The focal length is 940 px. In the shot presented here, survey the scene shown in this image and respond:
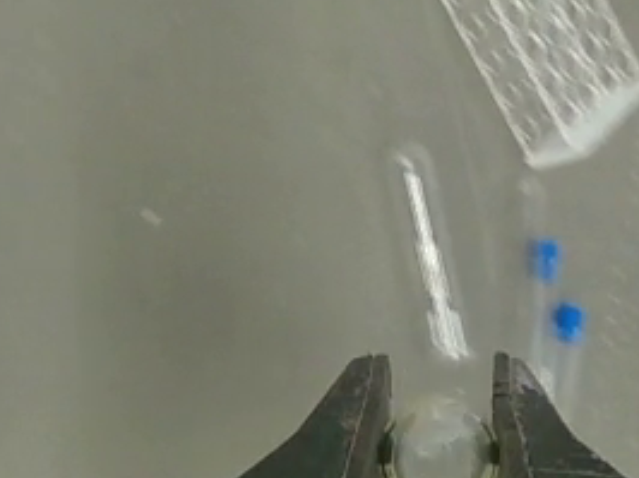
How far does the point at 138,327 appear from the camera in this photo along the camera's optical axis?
35.1cm

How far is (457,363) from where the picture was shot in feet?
1.413

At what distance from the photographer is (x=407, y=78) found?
1.427 ft

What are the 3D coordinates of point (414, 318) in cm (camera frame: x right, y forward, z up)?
(4.3, 42.0, -3.6)

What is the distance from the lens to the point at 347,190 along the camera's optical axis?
0.408 m

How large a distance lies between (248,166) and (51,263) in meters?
0.087

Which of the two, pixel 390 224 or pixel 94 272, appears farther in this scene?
pixel 390 224

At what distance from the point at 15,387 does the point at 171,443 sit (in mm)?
60

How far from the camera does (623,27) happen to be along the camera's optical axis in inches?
20.75

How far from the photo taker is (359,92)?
419 mm

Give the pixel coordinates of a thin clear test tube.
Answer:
(438, 455)

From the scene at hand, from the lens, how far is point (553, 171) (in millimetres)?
481

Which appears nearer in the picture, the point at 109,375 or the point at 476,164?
the point at 109,375

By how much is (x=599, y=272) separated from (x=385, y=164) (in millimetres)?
149

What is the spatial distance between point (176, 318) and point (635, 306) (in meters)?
0.271

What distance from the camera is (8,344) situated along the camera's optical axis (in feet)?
1.070

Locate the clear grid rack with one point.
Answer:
[524,8]

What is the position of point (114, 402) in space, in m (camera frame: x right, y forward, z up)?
(-0.072, 0.343, -0.058)

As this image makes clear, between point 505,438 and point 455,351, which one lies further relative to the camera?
point 455,351
